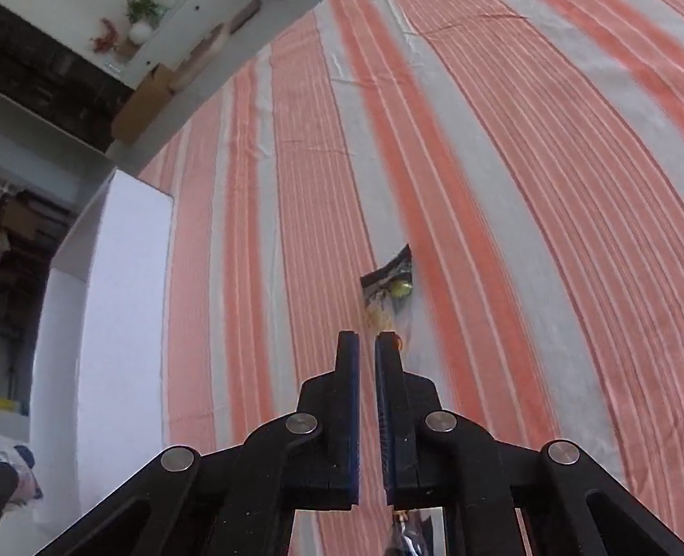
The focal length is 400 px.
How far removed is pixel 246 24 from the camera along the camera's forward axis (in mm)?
2087

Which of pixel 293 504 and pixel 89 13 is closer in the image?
pixel 293 504

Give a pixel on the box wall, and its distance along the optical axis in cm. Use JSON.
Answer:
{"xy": [124, 296], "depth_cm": 42.1}

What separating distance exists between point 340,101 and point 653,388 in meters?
0.35

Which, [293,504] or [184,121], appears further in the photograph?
[184,121]

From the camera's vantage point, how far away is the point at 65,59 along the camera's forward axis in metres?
2.24

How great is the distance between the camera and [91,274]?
0.39 m

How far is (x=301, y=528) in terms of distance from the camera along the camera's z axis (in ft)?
0.81

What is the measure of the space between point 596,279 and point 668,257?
0.04m

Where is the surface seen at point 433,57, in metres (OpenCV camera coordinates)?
(0.080, -0.191, 0.303)

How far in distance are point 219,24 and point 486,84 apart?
9.148ft

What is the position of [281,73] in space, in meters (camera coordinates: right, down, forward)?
(-0.081, -0.262, 0.463)

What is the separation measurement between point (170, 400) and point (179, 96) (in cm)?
261.3

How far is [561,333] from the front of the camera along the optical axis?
186mm

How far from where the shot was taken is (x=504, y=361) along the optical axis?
20.2 cm

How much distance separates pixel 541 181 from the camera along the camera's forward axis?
0.22 metres

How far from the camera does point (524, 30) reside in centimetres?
25.0

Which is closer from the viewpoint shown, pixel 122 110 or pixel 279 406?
pixel 279 406
